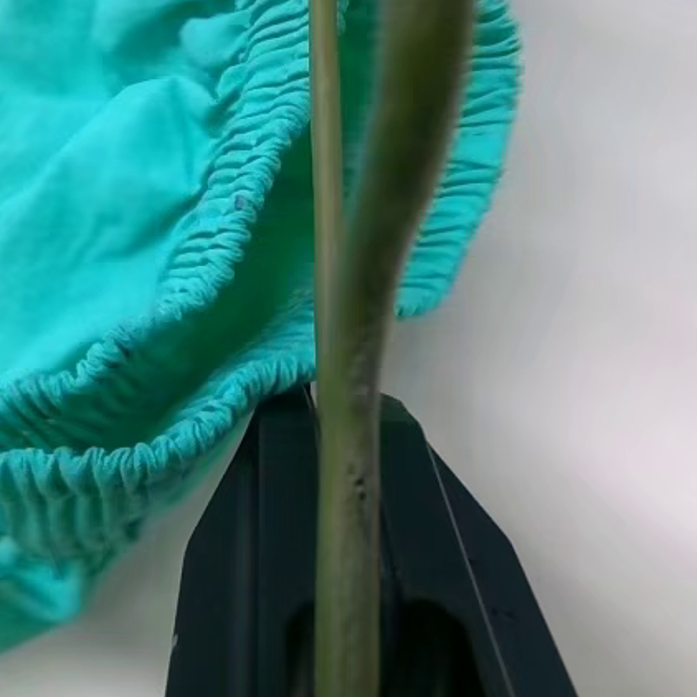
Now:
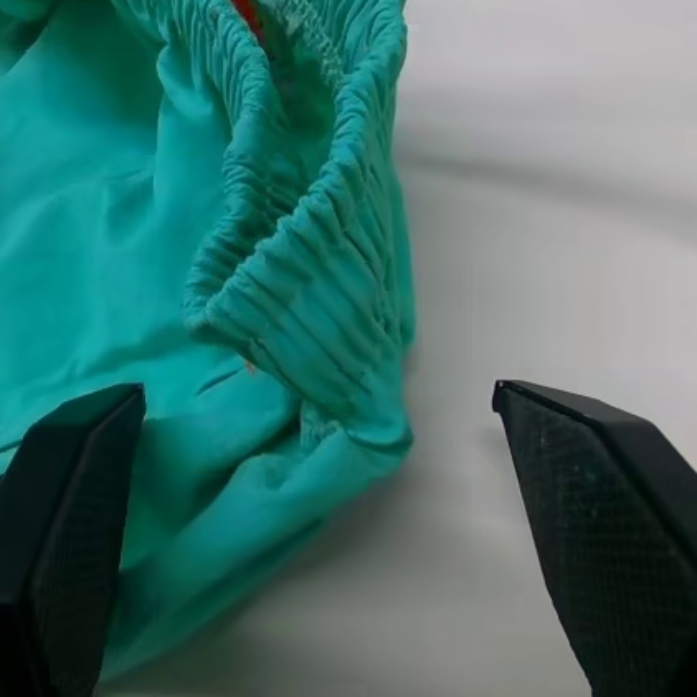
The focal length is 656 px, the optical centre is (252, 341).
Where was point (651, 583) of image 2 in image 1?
on the gripper
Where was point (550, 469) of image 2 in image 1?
on the gripper
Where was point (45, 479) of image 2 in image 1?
on the gripper
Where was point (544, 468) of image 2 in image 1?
on the gripper
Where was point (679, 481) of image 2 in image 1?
on the gripper
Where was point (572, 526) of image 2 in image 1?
on the gripper
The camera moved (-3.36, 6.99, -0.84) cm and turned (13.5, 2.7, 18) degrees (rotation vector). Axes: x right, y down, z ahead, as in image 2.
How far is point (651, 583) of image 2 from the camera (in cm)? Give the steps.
Same point in image 1: it moves with the camera, so can't triangulate
Depth by eye ~ 6.5 cm
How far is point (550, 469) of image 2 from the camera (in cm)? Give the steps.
Same point in image 1: it moves with the camera, so can't triangulate
Depth by eye ~ 8.6 cm
